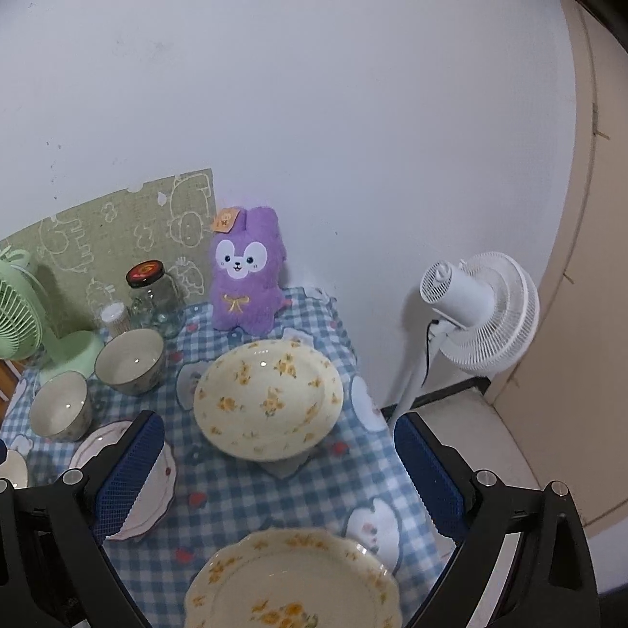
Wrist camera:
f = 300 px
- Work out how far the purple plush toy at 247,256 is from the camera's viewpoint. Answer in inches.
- 18.9 inches from the camera.
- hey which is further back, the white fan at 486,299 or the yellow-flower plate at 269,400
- The white fan is further away.
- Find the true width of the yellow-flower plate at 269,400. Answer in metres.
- 0.204 metres or so.
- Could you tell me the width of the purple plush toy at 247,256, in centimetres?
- Best guess: 11.5 centimetres.
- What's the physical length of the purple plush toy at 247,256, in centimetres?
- close to 21.7 centimetres
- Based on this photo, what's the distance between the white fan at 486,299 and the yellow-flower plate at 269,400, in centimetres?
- Straight line: 48.8 centimetres.
